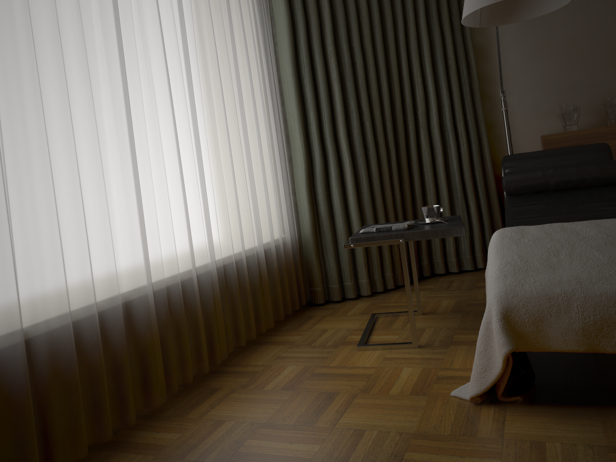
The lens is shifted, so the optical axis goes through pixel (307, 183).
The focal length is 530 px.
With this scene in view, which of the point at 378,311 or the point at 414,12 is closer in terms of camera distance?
the point at 378,311

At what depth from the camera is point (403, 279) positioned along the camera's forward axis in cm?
359

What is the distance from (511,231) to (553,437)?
77 cm

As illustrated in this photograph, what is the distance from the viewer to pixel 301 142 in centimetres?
335

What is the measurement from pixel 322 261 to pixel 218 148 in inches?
47.6

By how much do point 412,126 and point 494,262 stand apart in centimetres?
194

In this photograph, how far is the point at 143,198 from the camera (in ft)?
6.96

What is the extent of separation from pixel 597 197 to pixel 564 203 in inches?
6.2

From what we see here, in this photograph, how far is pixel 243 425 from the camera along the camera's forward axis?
1829 millimetres

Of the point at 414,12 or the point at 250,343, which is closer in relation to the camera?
the point at 250,343

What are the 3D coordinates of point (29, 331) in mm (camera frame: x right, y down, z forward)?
(-845, 450, 1611)

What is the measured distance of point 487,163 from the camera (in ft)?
12.7

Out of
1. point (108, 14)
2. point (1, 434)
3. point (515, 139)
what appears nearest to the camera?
point (1, 434)

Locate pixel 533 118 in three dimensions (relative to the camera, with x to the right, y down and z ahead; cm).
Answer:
(169, -48, 397)

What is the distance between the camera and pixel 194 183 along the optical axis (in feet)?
7.82

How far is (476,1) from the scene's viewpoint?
2.19m

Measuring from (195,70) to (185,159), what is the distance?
1.48 feet

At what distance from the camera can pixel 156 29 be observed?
2.30 meters

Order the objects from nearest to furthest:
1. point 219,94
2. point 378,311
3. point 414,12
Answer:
point 219,94 → point 378,311 → point 414,12

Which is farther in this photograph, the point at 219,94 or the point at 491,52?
the point at 491,52

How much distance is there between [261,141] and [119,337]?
59.8 inches

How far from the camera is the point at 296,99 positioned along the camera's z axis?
3.34m

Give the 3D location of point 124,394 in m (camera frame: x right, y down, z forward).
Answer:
(-0.64, 0.74, 1.86)
